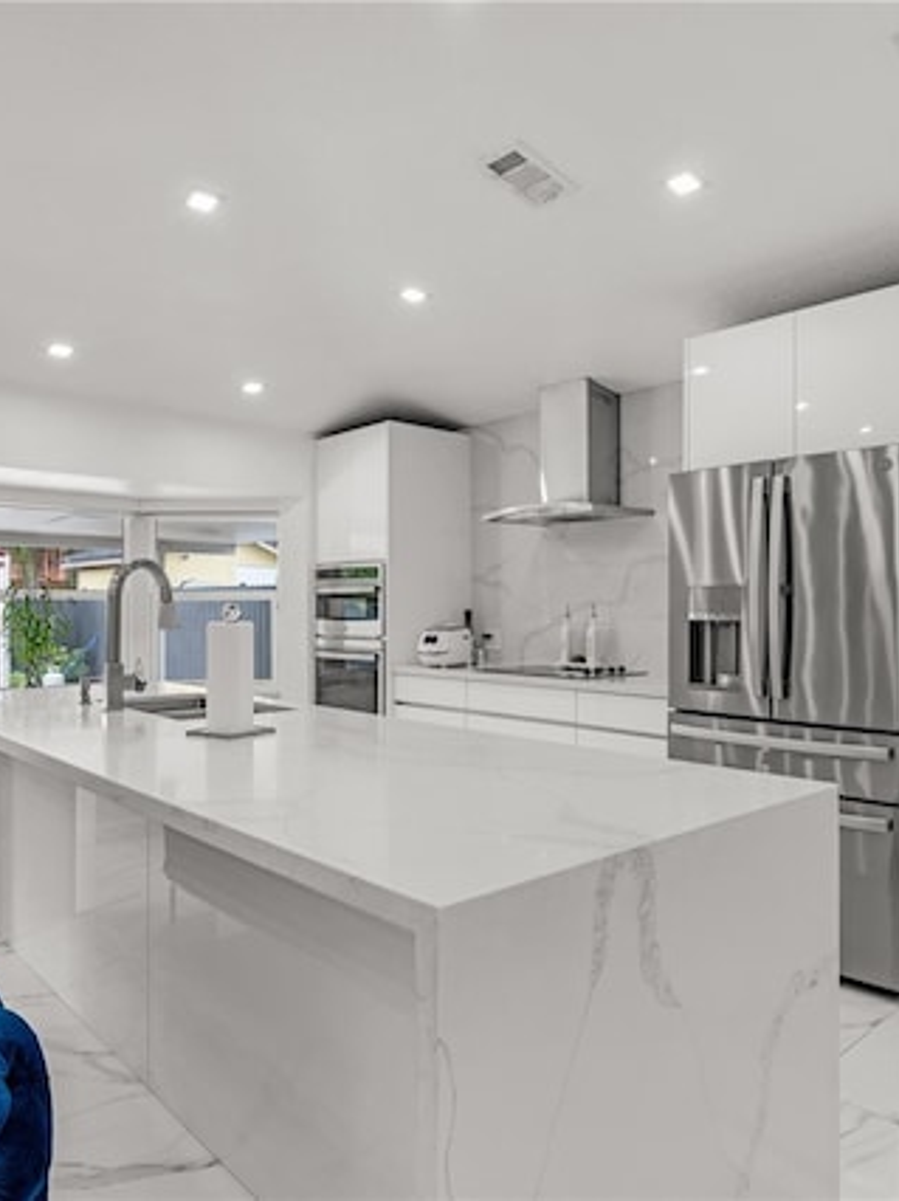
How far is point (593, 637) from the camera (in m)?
4.71
